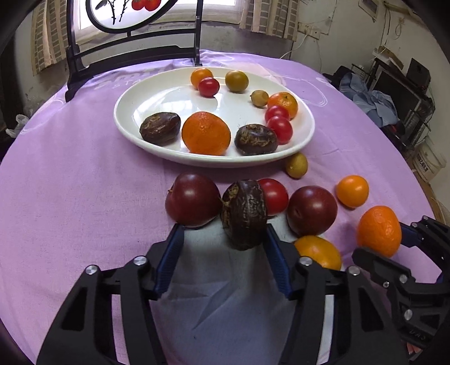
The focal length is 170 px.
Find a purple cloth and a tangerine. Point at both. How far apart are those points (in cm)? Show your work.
Purple cloth: at (81, 199), depth ≈ 12.5 cm
Tangerine: at (205, 134), depth ≈ 13.6 cm
Difference across the image ≈ 13.3 cm
Depth difference = 13.6 − 12.5 = 1.1 cm
Straight-line distance = √(difference across the image² + depth difference²) = √(13.3² + 1.1²) = 13.3 cm
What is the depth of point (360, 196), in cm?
13.4
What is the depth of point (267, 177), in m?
0.164
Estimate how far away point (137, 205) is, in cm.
13.1
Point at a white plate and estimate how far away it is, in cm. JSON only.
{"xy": [169, 90], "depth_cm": 23.8}
